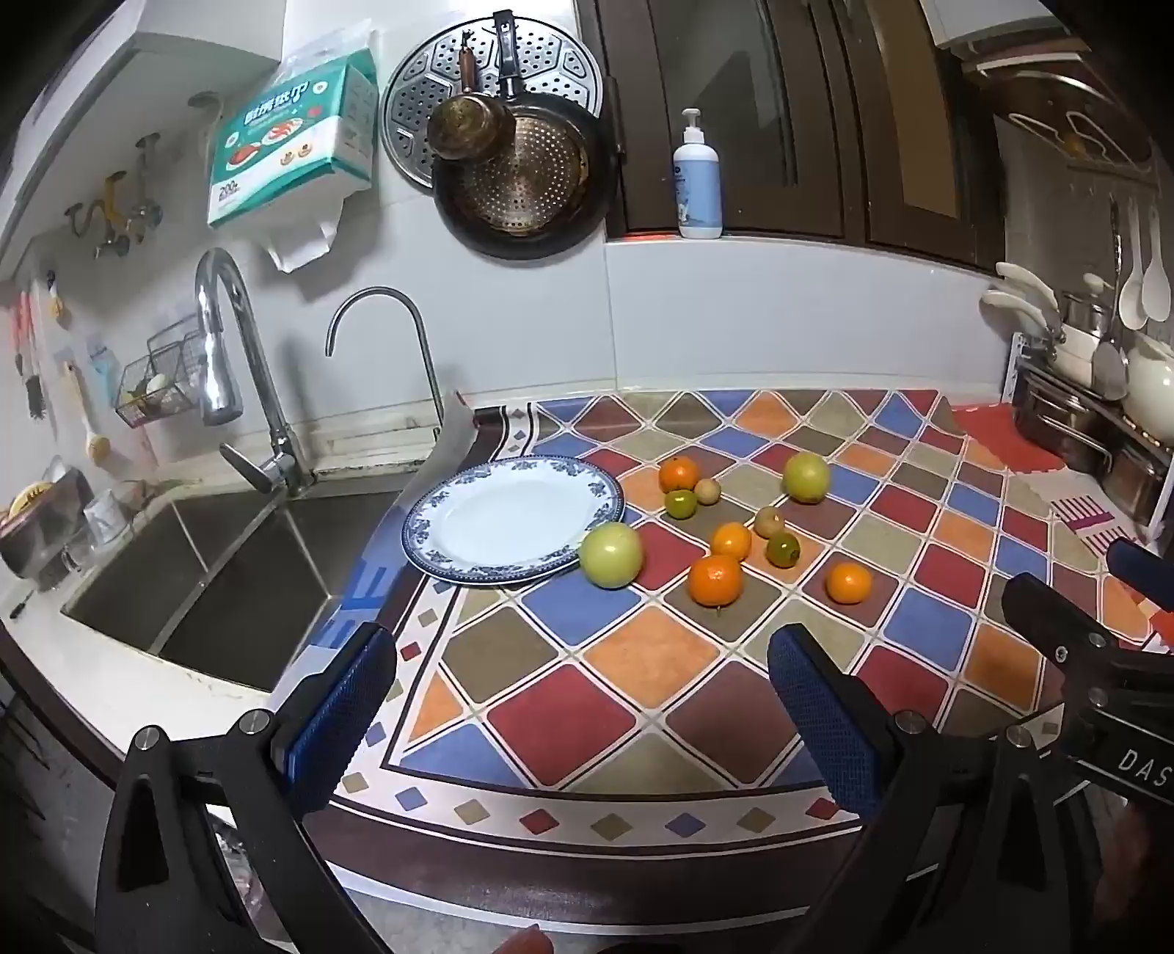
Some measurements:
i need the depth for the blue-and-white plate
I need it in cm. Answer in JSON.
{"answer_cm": 44.3}

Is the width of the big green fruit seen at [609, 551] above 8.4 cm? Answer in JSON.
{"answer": false}

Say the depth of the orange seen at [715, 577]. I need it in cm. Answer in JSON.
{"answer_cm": 30.4}

